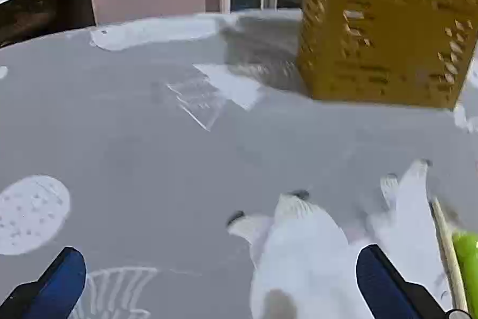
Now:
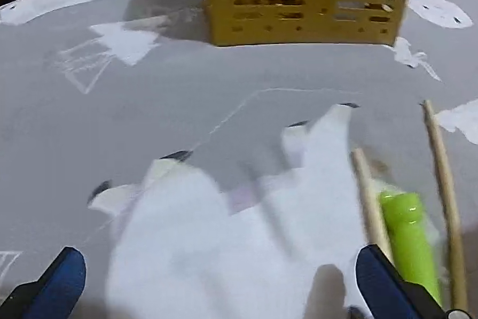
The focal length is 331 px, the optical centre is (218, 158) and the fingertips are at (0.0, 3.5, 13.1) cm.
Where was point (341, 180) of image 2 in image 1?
[424, 222]
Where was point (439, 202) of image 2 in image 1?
out of view
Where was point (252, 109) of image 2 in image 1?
[353, 160]
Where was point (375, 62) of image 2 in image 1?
[440, 125]
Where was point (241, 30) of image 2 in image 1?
[337, 90]
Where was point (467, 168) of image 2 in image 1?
out of view
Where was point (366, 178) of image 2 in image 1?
[442, 222]
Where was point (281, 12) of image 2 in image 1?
[370, 77]
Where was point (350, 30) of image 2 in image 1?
[421, 96]
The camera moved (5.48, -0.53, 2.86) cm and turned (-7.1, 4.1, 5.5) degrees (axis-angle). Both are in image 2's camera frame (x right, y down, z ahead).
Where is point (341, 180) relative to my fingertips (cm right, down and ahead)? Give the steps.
Match in image 1: (424, 222)
Lens distortion: too large to triangulate
Estimated depth ≈ 15.2 cm
Right of the camera ≈ 5.9 cm
Down from the camera ≈ 1.1 cm
Offset = (right, down, depth) − fingertips = (5.9, 1.1, 15.2) − (0.0, 3.5, 13.1) = (5.9, -2.4, 2.1) cm
If I closed now, would that point be between the fingertips? no
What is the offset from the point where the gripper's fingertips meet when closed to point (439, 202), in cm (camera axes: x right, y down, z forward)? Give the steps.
Match in image 1: out of view, so can't triangulate
Estimated depth ≈ 14.1 cm
Right of the camera ≈ 11.3 cm
Down from the camera ≈ 2.3 cm
Offset = (right, down, depth) − fingertips = (11.3, 2.3, 14.1) − (0.0, 3.5, 13.1) = (11.3, -1.2, 1.0) cm
If I closed now, would that point be between the fingertips? no
